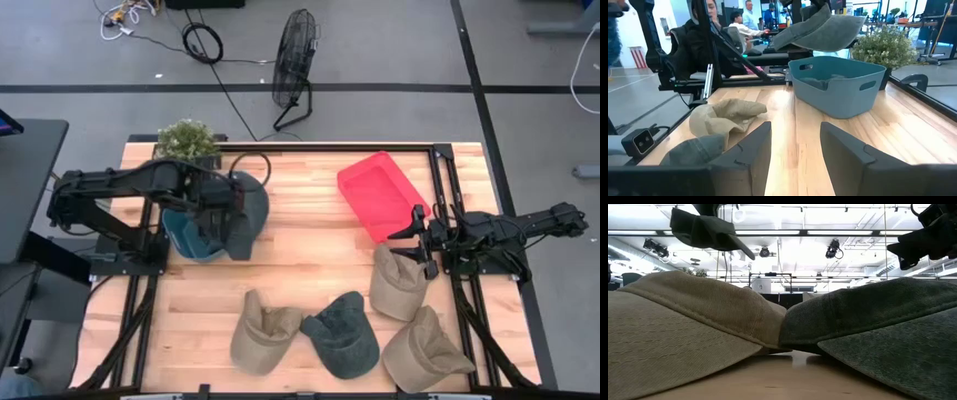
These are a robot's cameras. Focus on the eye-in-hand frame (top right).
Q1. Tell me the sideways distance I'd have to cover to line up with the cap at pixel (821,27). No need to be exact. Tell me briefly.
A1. Around 3 inches to the right.

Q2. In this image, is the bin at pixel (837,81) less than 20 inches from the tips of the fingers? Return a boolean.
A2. True

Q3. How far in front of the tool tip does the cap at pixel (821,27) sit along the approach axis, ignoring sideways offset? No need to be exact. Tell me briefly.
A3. Approximately 14 inches.

